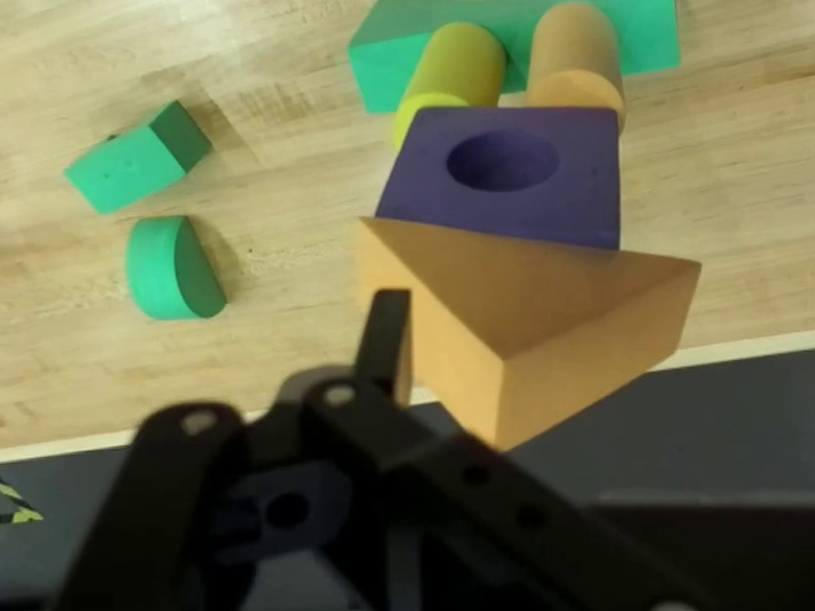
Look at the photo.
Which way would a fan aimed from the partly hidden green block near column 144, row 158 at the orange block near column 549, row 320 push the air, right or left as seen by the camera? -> right
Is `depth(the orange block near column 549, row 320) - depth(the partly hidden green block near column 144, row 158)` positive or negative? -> negative
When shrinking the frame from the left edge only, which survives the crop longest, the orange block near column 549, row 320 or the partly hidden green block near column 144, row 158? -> the orange block
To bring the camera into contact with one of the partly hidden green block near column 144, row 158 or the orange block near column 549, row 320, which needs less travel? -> the orange block
